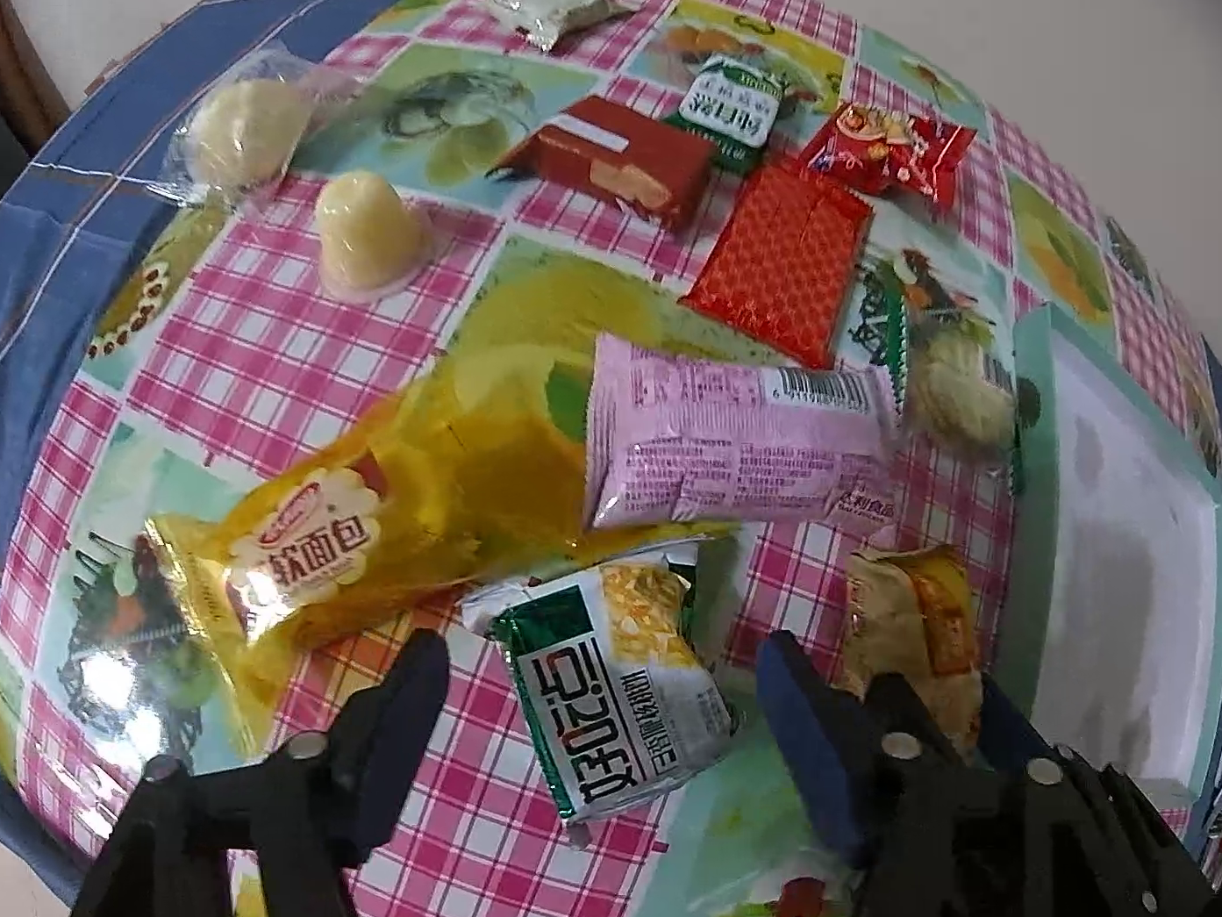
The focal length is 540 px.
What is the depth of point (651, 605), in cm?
13.1
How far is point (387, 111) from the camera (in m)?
0.20
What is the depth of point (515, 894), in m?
0.13
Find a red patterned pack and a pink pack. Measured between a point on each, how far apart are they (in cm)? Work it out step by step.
Red patterned pack: pixel (778, 275), depth: about 18.3 cm
Pink pack: pixel (686, 437), depth: about 14.0 cm
Difference across the image: about 8.1 cm
Depth difference = 18.3 - 14.0 = 4.3 cm
Total distance = sqrt(difference across the image^2 + depth difference^2) = sqrt(8.1^2 + 4.3^2) = 9.2 cm
